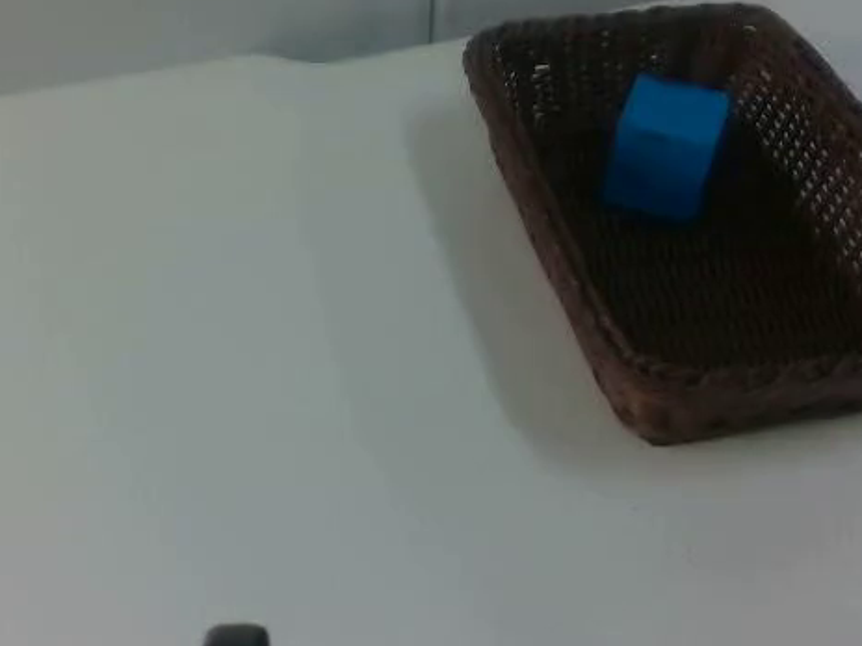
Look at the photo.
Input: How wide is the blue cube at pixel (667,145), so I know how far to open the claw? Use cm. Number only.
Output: 5.0
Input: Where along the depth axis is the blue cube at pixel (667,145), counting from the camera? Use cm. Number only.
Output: 57.8
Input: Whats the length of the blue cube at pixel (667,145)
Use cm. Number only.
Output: 7.1
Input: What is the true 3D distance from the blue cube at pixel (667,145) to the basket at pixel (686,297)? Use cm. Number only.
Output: 7.7
